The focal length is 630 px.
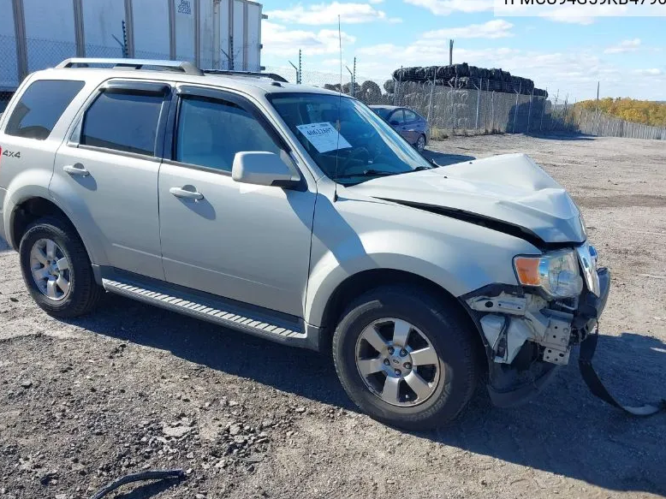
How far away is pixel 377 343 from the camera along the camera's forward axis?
3564mm

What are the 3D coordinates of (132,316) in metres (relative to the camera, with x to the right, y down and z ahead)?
(-1.66, 0.55, 5.22)

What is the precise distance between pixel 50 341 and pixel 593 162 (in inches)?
808

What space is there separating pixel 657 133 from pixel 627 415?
63.1 metres

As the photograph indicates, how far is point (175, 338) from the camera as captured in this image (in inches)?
190

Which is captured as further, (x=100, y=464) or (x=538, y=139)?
(x=538, y=139)

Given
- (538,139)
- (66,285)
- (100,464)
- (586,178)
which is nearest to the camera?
(100,464)

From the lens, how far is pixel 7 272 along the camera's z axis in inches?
245

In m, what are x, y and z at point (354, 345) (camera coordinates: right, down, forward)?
(0.13, 0.55, 3.63)

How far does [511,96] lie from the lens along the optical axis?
38.0m

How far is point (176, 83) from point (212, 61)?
1471 centimetres

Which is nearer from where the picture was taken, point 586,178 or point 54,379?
point 54,379

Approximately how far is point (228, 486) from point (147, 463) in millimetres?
465

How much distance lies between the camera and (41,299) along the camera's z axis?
506cm

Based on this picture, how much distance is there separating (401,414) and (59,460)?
6.01ft

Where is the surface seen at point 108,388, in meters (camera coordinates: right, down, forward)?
(-1.43, 0.88, 4.00)

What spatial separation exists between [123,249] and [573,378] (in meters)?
3.29

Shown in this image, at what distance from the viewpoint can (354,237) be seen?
3.56 metres

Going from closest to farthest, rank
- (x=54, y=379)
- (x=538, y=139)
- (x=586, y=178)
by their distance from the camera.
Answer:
(x=54, y=379)
(x=586, y=178)
(x=538, y=139)

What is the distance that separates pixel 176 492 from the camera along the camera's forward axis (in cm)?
303

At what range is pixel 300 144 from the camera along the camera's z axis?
386 centimetres

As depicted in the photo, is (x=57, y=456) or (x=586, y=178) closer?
(x=57, y=456)

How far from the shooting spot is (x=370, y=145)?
4.37 metres
